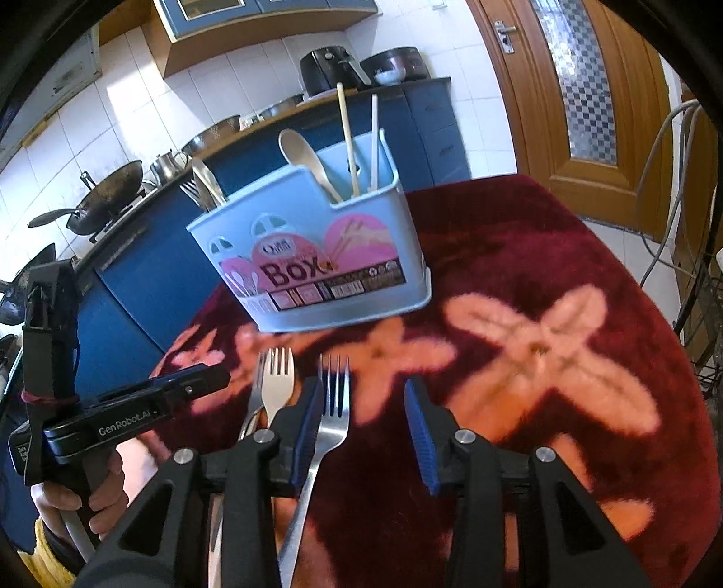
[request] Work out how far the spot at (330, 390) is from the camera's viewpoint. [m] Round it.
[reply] 0.19 meters
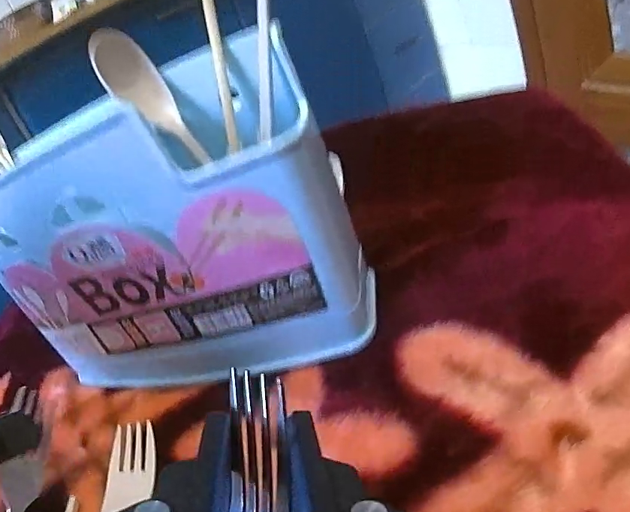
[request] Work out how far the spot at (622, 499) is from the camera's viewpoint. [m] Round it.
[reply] 0.11 meters
